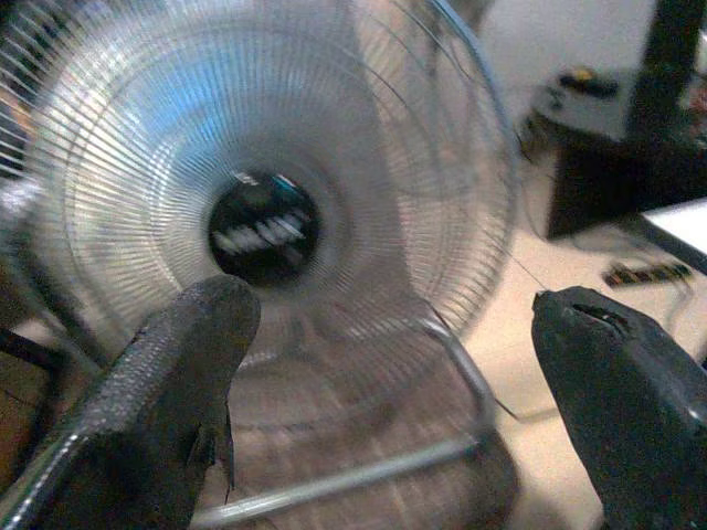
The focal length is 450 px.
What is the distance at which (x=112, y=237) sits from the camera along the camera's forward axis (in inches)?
12.41

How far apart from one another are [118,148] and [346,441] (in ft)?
1.40

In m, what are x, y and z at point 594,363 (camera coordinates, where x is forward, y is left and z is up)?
(0.079, -0.042, -0.017)

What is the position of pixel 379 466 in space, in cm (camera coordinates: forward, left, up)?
(54.0, -2.5, -23.9)

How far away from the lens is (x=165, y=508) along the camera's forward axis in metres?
0.07

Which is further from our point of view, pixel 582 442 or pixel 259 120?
pixel 259 120

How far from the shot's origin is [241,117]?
291mm

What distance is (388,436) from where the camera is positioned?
57.1cm

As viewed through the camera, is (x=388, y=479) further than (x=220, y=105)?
Yes

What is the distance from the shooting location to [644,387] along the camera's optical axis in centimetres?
6.7

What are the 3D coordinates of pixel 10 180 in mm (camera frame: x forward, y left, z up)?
(304, 238, 60)

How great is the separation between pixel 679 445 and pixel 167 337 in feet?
0.25

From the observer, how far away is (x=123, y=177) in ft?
0.99

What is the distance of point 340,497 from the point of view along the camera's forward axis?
0.51m

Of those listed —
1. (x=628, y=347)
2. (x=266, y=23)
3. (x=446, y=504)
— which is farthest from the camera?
(x=446, y=504)

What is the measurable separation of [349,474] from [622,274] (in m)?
0.74

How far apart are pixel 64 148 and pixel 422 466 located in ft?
1.62

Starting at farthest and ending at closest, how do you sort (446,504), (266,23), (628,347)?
(446,504) > (266,23) > (628,347)

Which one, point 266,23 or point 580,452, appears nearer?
point 580,452

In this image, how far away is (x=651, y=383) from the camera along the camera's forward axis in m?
0.07

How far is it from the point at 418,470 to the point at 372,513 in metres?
0.08

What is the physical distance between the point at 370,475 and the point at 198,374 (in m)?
0.52

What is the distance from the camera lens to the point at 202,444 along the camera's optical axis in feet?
0.24
